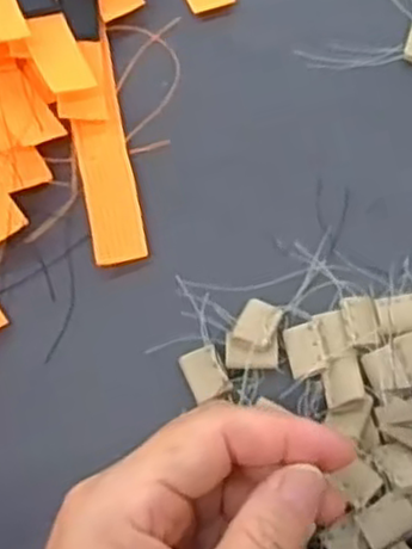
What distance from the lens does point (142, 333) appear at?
12.91 inches

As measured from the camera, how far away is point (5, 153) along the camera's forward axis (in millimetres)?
339

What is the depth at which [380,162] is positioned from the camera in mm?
337

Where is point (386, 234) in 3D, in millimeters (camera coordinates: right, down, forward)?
(73, -16, 327)

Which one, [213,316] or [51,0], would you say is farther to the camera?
[51,0]

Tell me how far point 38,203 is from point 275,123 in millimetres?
104

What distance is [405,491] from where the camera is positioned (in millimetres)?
284

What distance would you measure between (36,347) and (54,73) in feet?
0.372

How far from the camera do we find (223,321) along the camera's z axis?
12.74 inches

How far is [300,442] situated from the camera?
0.797 feet

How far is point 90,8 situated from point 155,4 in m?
0.029

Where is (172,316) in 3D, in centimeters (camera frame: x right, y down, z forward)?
(-1.3, 1.7, 32.8)

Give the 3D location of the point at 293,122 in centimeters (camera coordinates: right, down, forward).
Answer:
(3.7, -6.6, 34.7)

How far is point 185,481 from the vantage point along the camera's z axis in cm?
23.3

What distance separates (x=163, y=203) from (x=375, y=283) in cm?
9.4

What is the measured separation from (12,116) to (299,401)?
0.547 ft

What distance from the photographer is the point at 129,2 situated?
1.209 ft

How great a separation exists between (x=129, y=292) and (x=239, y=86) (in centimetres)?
10.2

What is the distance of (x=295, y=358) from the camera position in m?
0.313
